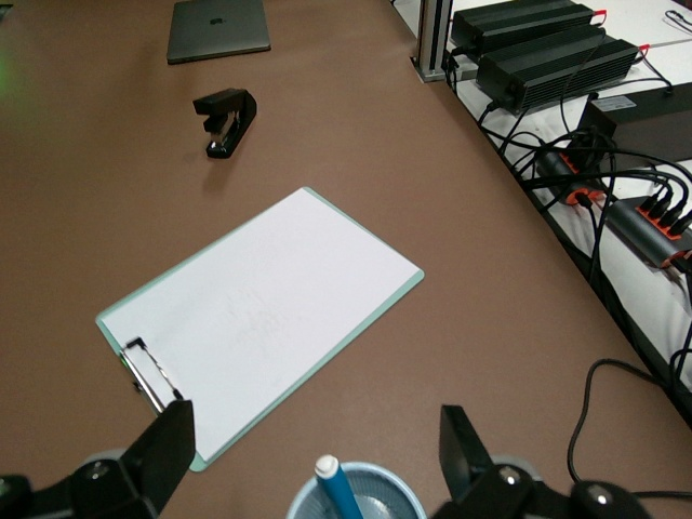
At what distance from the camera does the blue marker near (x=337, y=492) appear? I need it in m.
0.256 metres.
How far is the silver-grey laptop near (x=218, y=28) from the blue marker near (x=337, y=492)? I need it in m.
0.974 metres.
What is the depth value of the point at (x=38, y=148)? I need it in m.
0.675 metres.
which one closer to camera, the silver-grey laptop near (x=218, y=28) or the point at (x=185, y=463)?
The point at (x=185, y=463).
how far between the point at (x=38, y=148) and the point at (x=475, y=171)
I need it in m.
0.694 metres.
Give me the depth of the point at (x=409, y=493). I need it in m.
0.260 metres.
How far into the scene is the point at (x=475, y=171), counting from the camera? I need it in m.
0.600 metres.
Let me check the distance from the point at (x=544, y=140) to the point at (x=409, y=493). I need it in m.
0.584 metres.
